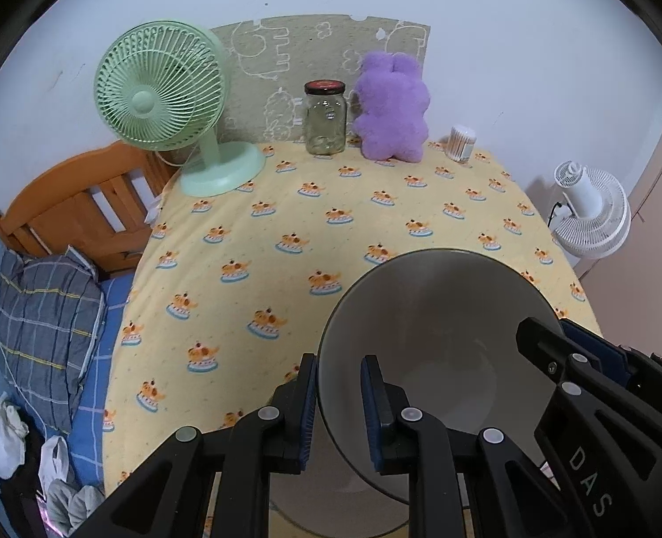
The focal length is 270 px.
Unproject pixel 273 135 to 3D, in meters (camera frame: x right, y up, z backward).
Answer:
(-0.125, 0.292, -0.535)

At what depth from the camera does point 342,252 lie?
1.137ft

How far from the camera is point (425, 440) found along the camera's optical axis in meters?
0.06

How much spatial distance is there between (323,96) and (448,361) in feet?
1.44

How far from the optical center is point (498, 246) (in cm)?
36.0

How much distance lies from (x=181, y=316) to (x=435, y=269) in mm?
288

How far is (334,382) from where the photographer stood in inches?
4.30

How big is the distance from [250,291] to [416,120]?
0.40 m

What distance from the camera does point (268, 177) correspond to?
448 millimetres

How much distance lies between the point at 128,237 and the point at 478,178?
93.0cm

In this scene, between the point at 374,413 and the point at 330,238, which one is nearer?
the point at 374,413

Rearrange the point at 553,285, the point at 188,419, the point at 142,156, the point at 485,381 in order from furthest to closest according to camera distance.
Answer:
the point at 142,156 > the point at 553,285 > the point at 188,419 > the point at 485,381

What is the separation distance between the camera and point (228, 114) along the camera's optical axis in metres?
0.47

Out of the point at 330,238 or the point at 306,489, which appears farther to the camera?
the point at 330,238

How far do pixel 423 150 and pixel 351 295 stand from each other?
0.51 m

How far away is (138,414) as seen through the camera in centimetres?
21.4

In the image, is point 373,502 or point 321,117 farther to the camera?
point 321,117

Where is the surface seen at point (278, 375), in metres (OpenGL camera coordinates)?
(-0.053, -0.105, -0.253)

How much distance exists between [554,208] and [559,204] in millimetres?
19

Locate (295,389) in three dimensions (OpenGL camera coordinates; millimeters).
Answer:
(-13, -43, -91)

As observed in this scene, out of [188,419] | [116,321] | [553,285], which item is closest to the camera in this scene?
[188,419]

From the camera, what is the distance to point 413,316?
14.0 cm

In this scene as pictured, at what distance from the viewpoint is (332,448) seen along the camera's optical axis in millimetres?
208
